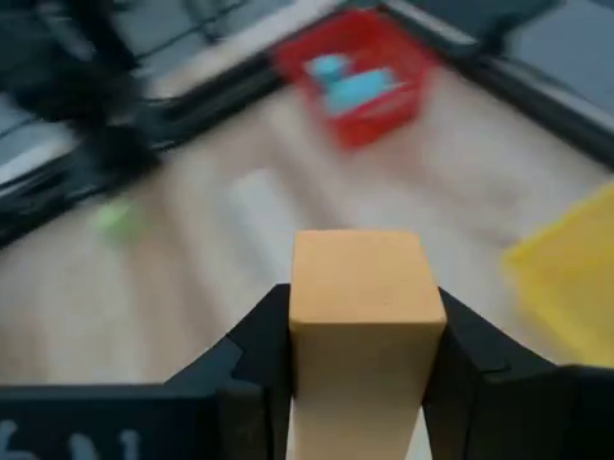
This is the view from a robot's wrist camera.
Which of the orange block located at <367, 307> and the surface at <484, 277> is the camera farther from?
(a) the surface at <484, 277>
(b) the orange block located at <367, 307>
a
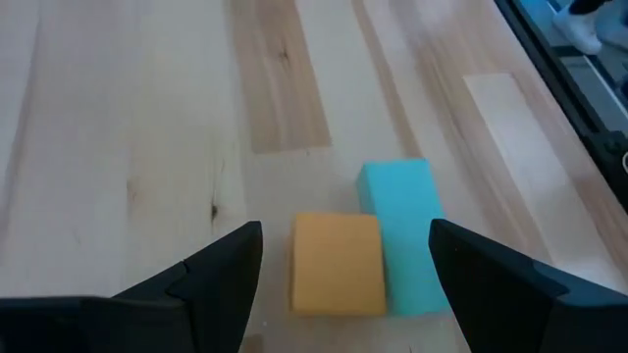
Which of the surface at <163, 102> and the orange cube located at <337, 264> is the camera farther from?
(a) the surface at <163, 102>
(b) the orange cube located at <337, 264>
a
